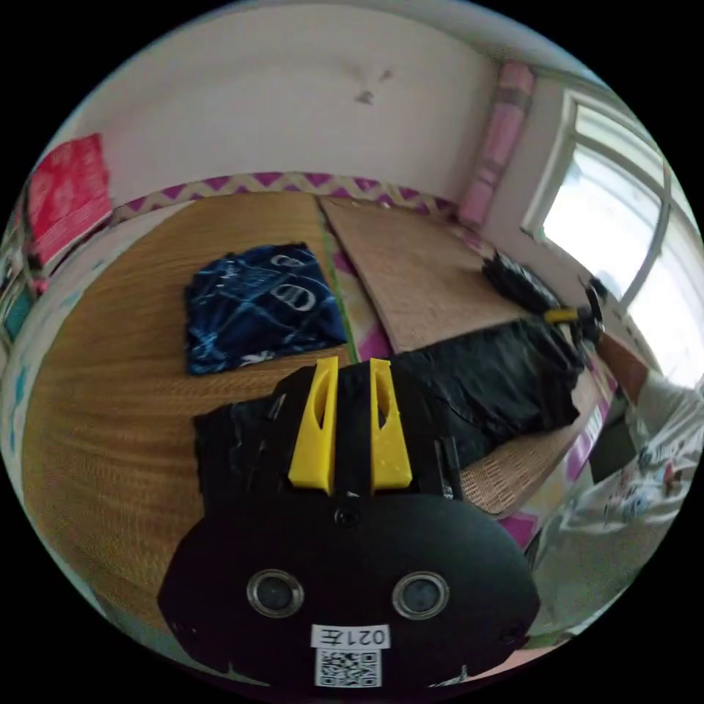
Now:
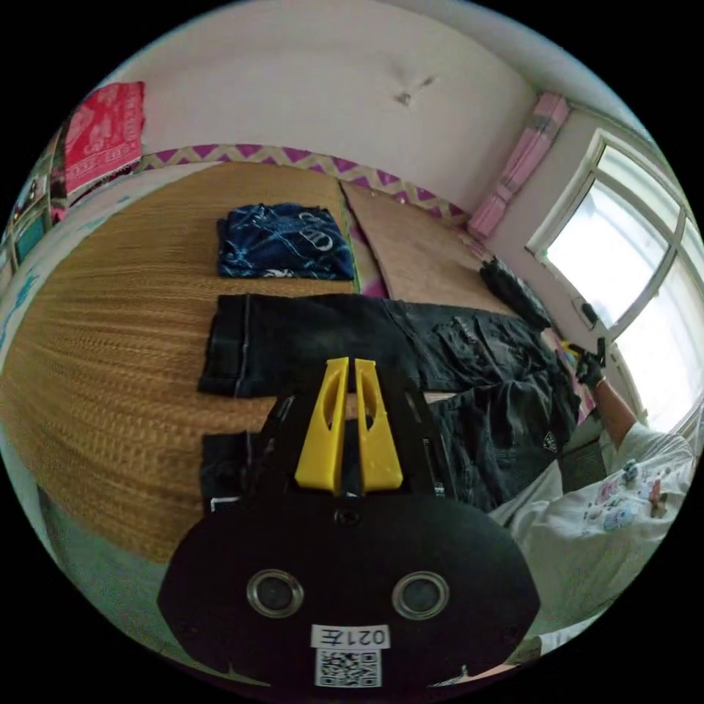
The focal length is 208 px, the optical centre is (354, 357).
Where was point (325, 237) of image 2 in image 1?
[304, 292]
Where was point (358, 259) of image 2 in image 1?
[349, 302]
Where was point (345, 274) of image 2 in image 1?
[334, 339]
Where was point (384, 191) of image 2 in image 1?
[366, 198]
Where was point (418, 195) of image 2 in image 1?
[401, 195]
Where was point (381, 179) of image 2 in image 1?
[360, 186]
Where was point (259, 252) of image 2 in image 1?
[230, 334]
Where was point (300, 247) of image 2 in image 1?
[276, 313]
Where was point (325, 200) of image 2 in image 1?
[303, 227]
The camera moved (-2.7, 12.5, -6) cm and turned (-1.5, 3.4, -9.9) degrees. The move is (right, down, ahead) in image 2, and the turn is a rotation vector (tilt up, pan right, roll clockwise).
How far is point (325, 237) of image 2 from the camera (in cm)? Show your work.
In image 1: (304, 292)
Lens distortion: too large to triangulate
Depth by eye ~ 42.2 cm
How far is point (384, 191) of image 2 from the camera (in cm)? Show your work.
In image 1: (366, 198)
Lens distortion: too large to triangulate
Depth by eye ~ 156.8 cm
